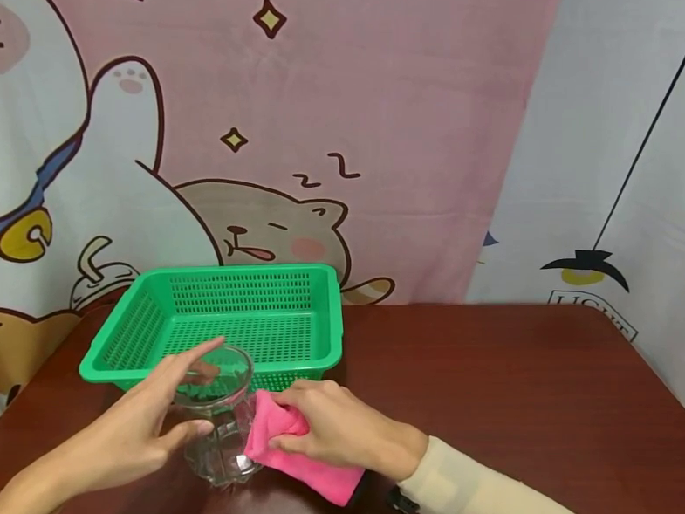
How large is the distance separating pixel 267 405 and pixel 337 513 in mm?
161

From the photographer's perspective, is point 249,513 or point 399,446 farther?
point 249,513

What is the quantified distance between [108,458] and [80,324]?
505 mm

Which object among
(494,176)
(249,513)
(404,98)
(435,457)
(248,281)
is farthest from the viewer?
(248,281)

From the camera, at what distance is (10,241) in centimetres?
57.4

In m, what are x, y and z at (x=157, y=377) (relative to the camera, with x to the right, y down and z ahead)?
(-0.187, 0.135, 0.419)

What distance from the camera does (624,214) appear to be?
692 millimetres

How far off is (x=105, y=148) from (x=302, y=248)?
350mm

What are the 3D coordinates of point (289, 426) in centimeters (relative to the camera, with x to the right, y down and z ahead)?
(-6.2, 22.0, 48.0)

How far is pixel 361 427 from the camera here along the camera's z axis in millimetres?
414

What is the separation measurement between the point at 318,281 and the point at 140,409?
41.3 cm

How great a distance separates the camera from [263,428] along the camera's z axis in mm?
471

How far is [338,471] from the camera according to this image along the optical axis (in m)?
0.444

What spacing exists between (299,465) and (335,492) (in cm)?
5.1

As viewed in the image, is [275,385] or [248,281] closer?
[275,385]

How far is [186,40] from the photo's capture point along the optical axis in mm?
535

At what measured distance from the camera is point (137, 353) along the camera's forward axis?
0.657 meters

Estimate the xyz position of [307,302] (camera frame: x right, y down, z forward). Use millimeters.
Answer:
(-65, 96, 781)

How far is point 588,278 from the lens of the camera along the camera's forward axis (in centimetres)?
79.5

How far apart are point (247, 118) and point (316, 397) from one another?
0.434m

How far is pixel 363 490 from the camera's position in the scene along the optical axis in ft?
1.543

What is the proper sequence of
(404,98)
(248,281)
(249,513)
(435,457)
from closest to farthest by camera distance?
(435,457) < (249,513) < (404,98) < (248,281)

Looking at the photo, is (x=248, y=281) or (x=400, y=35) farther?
(x=248, y=281)
